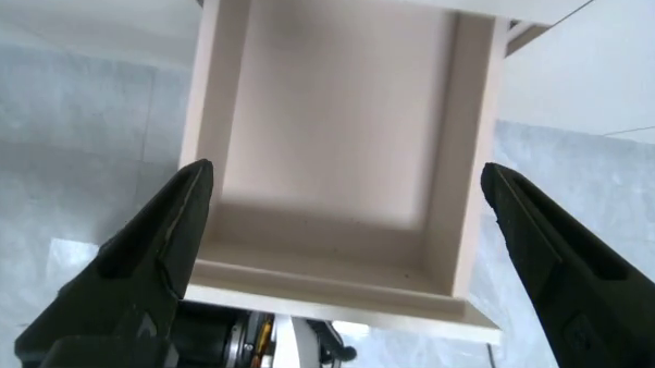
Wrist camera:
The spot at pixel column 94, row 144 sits 90.7 centimeters from the camera.
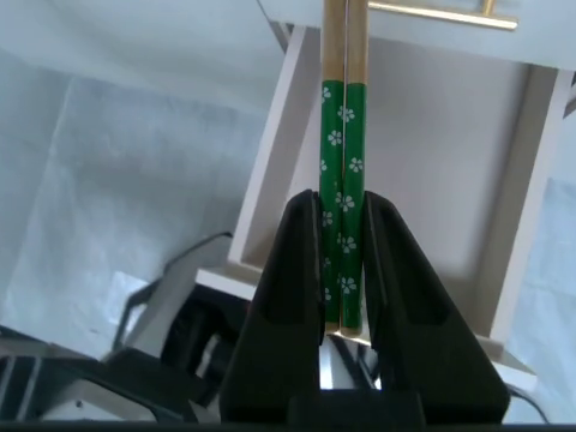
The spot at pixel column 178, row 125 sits 112.4 centimeters from the camera.
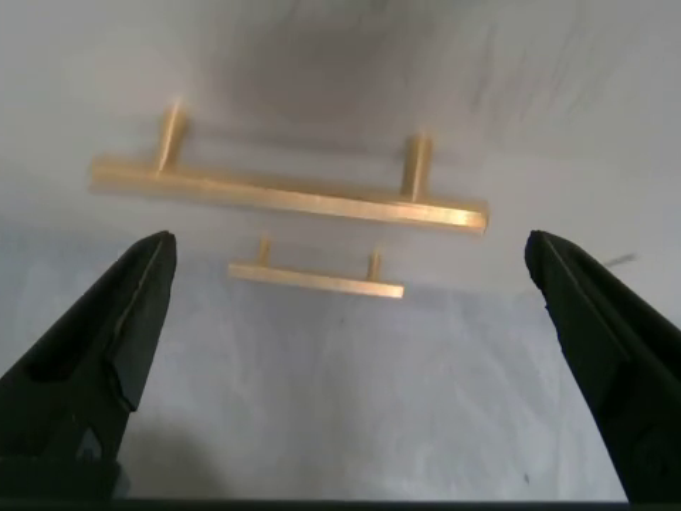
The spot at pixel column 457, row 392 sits 56.6 centimeters from the camera.
